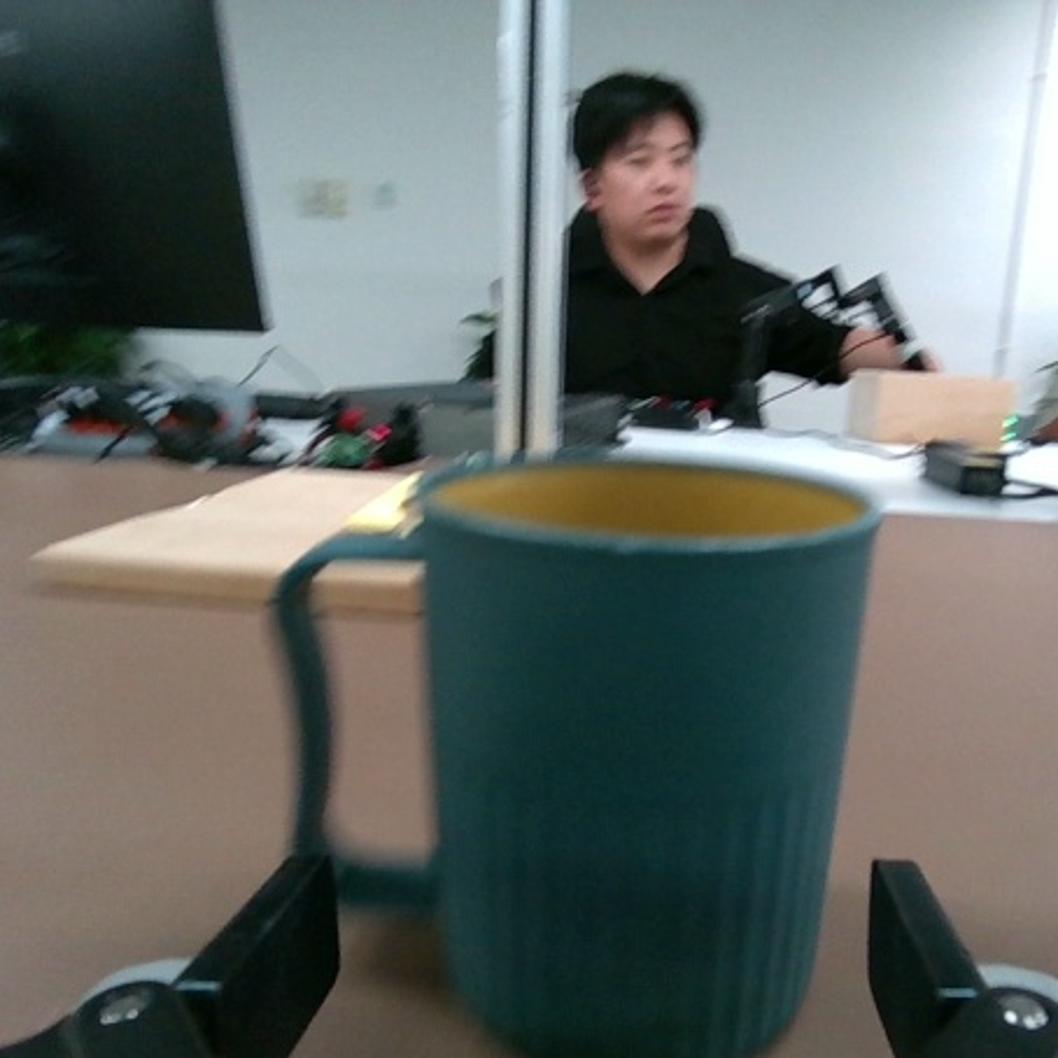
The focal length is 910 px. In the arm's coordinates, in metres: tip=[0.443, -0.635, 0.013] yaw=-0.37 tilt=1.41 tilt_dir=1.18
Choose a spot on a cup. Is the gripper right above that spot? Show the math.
Cup: at (642, 760)
Where the gripper would land: (598, 1011)
Error right in the picture ≈ 0.006 m
Error up in the picture ≈ -0.020 m (as if seen from straight overhead; perspective puts the point's pixel above the landing spot)
Picture right, in the arm's axes = (cos(yaw), sin(yaw)) = (cos(-0.37), sin(-0.37)) = (0.932, -0.362)
Picture up, in the arm's axes = (-sin(yaw), cos(yaw)) = (0.362, 0.932)
Move = error right * picture right + error up * picture up = 0.006 * (0.932, -0.362) + (-0.020) * (0.362, 0.932) = (-0.002, -0.021) m
Goal = tip + move = (0.443, -0.635) + (-0.002, -0.021) = (0.441, -0.656) m
Distance to move = sqrt((-0.002)^2 + (-0.021)^2) = 0.021 m
Lined up (within 0.02 m)? 0.021 >= 0.02, so no
